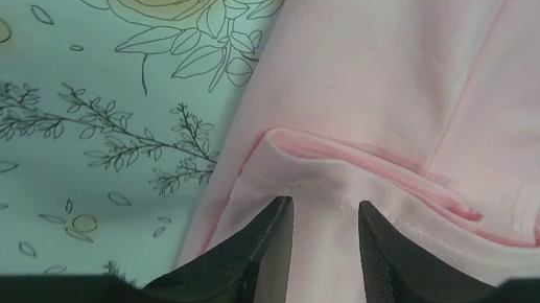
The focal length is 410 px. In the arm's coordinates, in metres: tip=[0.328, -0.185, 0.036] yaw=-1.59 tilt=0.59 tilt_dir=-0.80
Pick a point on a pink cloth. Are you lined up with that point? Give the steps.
Pink cloth: pixel (461, 74)
Going straight down, the gripper lands at: (306, 189)
Error right in the picture: about 0.069 m
Error up in the picture: about 0.038 m
Picture right, in the arm's axes = (cos(yaw), sin(yaw)) = (cos(-1.59), sin(-1.59)) = (-0.019, -1.000)
Picture up, in the arm's axes = (-sin(yaw), cos(yaw)) = (1.000, -0.019)
Move = error right * picture right + error up * picture up = 0.069 * (-0.019, -1.000) + 0.038 * (1.000, -0.019) = (0.037, -0.070) m
Target = tip + move = (0.328, -0.185) + (0.037, -0.070) = (0.365, -0.255) m
Length of the move = sqrt(0.037^2 + (-0.070)^2) = 0.079 m
Lined up (within 0.02 m)? 0.079 >= 0.02, so no
